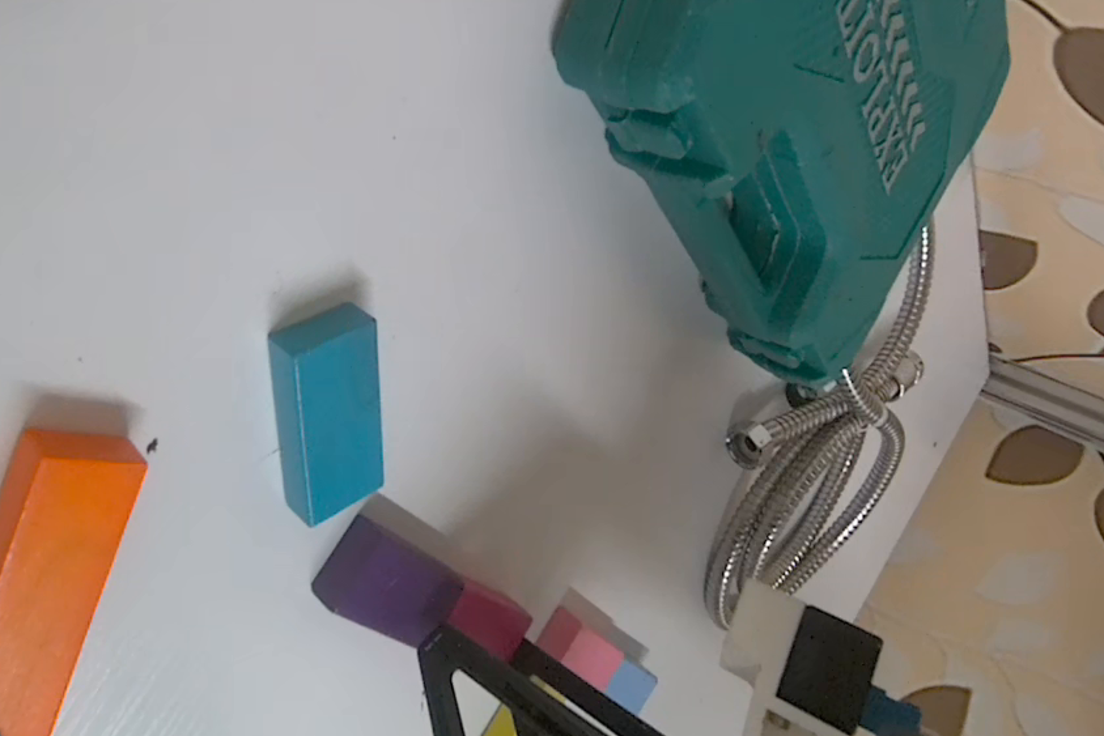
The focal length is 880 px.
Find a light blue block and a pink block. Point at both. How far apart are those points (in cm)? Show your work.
Light blue block: pixel (323, 353), depth ≈ 25.1 cm
Pink block: pixel (488, 615), depth ≈ 34.4 cm
Gap in the image plane ≈ 11.6 cm
Depth gap = 34.4 - 25.1 = 9.3 cm
Distance = sqrt(gap in the image plane^2 + depth gap^2) = sqrt(11.6^2 + 9.3^2) = 14.9 cm
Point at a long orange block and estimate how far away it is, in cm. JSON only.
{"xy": [69, 489], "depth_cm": 21.1}
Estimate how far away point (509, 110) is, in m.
0.287
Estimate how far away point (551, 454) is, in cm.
37.1
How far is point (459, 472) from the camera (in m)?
0.331
